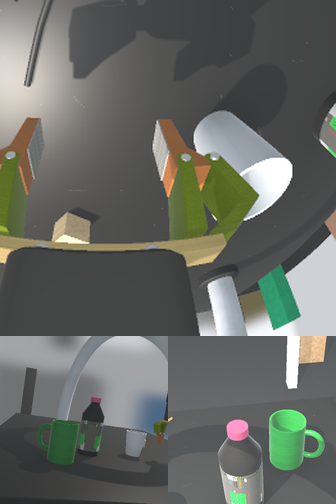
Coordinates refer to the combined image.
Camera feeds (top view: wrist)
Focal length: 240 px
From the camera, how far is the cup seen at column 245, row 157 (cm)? 15.4 cm
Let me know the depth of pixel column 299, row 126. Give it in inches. 10.1 in
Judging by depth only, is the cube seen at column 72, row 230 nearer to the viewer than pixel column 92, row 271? no
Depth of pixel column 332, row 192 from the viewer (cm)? 42.5 cm
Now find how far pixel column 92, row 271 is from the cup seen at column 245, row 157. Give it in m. 0.120 m
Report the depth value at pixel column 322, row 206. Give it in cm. 45.1 cm
